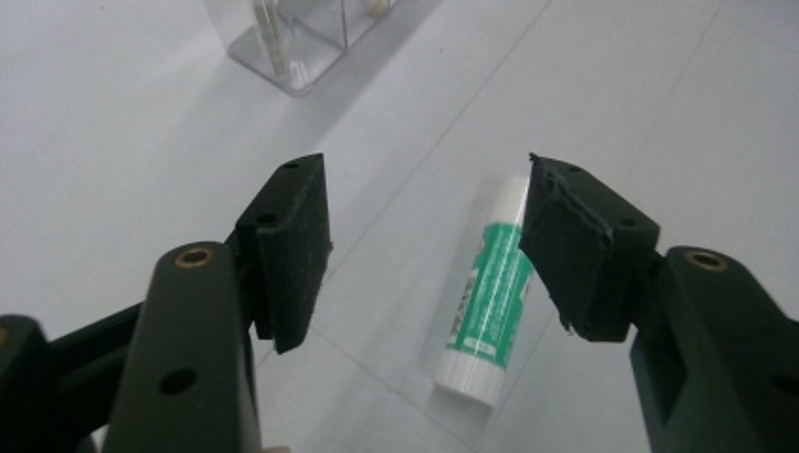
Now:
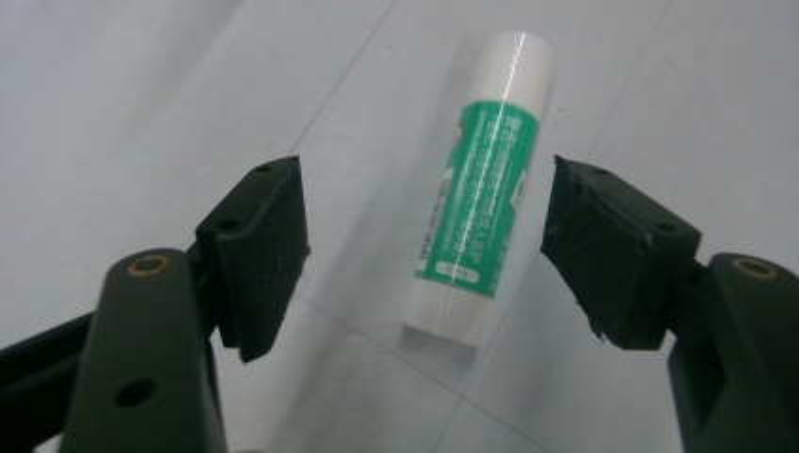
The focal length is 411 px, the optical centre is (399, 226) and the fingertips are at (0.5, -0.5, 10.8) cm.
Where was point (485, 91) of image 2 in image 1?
[503, 216]
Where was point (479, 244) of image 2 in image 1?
[496, 326]
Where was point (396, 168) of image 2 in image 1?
[432, 266]
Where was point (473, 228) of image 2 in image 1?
[492, 314]
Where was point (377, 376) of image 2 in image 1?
[410, 429]
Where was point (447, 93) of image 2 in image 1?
[473, 212]
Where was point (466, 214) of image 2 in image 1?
[487, 303]
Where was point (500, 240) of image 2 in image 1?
[511, 325]
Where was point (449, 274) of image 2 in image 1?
[473, 347]
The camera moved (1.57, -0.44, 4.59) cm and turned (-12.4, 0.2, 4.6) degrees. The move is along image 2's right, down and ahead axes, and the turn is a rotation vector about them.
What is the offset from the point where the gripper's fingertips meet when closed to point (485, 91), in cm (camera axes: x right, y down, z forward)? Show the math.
Match in image 1: (503, 216)
Lens distortion: small
With the camera's turn undone = (503, 216) rotated by (12.4, -0.2, -4.6) degrees = (500, 117)
Parallax in y = 117 - 91 = 26 px
Pixels from centre = 117 - 226 = -109 px
Depth = (focal length · move down - pixels from centre · move ahead) / parallax = (411 · (-0.44) - (-109) · 4.59) / 26 = (-180.84 - (-500.31)) / 26 = 319.47 / 26 = 12.3 cm
Right of the camera = (x - centre x) · depth / focal length = (485 - 399) · 12.3 / 411 = 2.6 cm
Down from the camera = (y - centre y) · depth / focal length = (91 - 226) · 12.3 / 411 = -4.0 cm
From the fingertips = (right, down, depth) - fingertips = (2.6, -4.0, 12.3) - (0.5, -0.5, 10.8) = (2.1, -3.5, 1.5) cm
Is that point where the fingertips would close? no
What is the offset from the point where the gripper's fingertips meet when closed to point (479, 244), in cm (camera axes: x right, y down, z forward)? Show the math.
Match in image 1: (496, 326)
Lens distortion: small
With the camera's turn undone = (496, 326) rotated by (12.4, -0.2, -4.6) degrees = (496, 227)
Parallax in x = 496 - 479 = 17 px
Pixels from centre = 496 - 399 = 97 px
Depth = (focal length · move right - pixels from centre · move ahead) / parallax = (411 · 1.57 - 97 · 4.59) / 17 = (645.27 - 445.23) / 17 = 200.04 / 17 = 11.8 cm
Right of the camera = (x - centre x) · depth / focal length = (479 - 399) · 11.8 / 411 = 2.3 cm
Down from the camera = (y - centre y) · depth / focal length = (244 - 226) · 11.8 / 411 = 0.5 cm
From the fingertips = (right, down, depth) - fingertips = (2.3, 0.5, 11.8) - (0.5, -0.5, 10.8) = (1.8, 1.0, 1.0) cm
Is that point where the fingertips would close? maybe
